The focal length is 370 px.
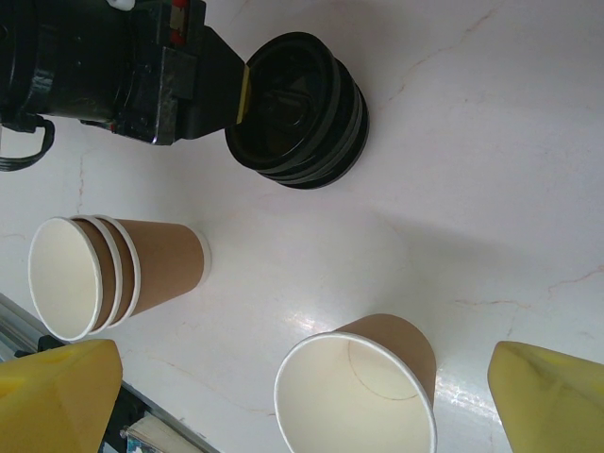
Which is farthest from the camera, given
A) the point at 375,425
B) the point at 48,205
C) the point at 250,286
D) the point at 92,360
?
the point at 48,205

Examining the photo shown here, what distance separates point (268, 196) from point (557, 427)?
26.0 centimetres

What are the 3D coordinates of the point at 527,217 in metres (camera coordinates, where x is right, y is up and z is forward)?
(0.138, 0.006, 0.224)

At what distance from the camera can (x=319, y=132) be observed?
0.699 ft

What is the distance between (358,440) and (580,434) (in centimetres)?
18.1

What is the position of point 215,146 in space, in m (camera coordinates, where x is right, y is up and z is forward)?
(-0.077, 0.072, 0.336)

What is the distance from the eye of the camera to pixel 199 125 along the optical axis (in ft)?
0.667

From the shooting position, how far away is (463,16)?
234mm

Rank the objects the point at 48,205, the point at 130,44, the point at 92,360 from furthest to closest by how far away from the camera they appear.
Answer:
1. the point at 48,205
2. the point at 130,44
3. the point at 92,360

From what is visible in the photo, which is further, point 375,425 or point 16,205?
point 16,205

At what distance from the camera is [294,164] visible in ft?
0.747

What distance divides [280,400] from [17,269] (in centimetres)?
49.9

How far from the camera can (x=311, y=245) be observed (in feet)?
0.968

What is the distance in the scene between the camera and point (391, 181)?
0.860 ft

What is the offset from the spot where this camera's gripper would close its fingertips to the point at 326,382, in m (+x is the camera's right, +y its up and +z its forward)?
(0.016, -0.069, 0.149)

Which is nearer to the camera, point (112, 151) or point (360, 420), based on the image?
point (360, 420)

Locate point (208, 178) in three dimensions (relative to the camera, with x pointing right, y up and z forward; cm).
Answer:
(-8.5, 4.4, 34.2)

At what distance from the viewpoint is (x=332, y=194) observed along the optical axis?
11.18 inches

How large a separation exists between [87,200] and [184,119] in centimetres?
29.8

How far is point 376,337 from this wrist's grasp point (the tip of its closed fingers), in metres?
0.110

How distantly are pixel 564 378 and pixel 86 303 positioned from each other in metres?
0.283

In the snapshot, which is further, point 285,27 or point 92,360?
point 285,27

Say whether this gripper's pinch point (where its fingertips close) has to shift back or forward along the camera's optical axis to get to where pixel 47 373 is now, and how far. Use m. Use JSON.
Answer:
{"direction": "back", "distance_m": 0.022}

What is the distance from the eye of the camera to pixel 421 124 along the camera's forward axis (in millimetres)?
250

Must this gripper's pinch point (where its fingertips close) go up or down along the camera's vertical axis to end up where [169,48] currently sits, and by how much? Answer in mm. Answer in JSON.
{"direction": "up", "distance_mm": 109}

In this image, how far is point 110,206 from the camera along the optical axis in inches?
16.17

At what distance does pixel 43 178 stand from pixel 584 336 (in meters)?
0.573
